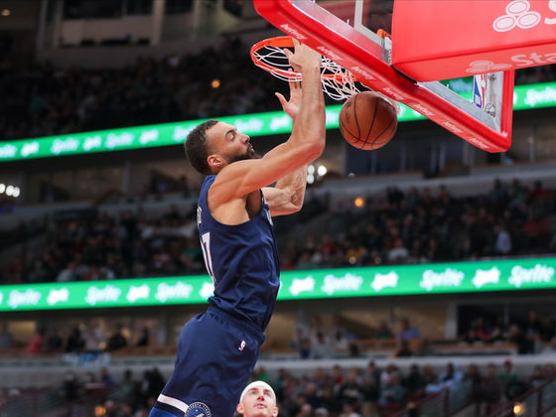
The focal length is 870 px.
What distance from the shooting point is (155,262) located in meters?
21.7

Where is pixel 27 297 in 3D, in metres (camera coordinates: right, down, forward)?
(-6.40, 2.27, 22.16)

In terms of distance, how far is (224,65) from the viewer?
26.0 metres

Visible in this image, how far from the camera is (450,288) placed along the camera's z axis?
17.8 metres

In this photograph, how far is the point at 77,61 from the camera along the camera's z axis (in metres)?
29.8

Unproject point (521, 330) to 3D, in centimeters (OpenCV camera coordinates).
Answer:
(483, 241, 1719)

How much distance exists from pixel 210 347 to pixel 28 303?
19.5 m

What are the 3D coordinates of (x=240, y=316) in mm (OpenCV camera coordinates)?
(-157, 455, 3665)

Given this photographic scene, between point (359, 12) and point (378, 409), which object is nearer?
point (359, 12)

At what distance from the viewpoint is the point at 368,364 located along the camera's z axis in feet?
54.7

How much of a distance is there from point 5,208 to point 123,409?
12.7 metres

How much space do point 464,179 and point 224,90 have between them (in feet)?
25.2

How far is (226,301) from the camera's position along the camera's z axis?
369cm

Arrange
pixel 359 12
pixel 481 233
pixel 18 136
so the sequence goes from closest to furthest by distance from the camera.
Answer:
pixel 359 12, pixel 481 233, pixel 18 136

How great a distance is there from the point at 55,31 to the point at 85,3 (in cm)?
147

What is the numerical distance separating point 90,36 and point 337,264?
15.3m

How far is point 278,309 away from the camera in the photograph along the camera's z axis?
76.2 ft

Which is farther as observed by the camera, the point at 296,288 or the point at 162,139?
the point at 162,139

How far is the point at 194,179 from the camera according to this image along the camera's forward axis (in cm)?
2763

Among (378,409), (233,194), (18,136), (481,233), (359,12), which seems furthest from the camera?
(18,136)

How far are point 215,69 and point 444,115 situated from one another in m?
21.8

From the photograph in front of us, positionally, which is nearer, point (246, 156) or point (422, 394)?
point (246, 156)

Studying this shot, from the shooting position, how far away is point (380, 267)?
18.6 metres
